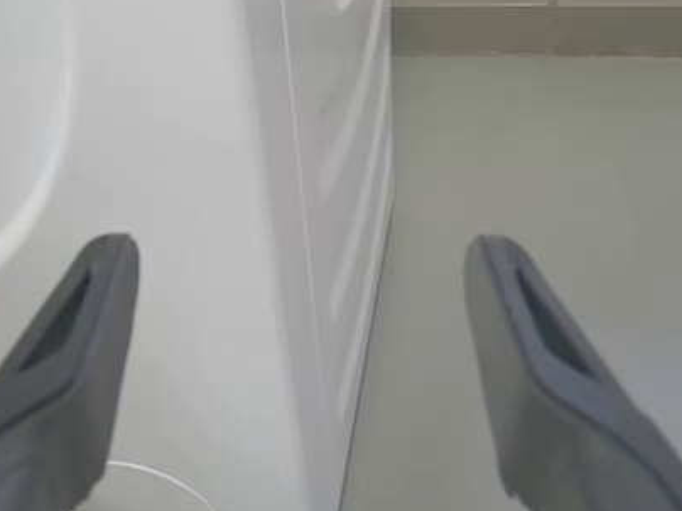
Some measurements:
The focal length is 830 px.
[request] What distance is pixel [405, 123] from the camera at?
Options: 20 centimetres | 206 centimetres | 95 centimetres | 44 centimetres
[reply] 95 centimetres
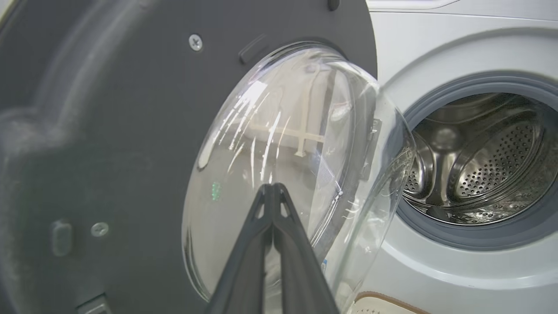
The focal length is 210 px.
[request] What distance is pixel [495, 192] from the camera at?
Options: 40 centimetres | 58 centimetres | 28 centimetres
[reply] 58 centimetres
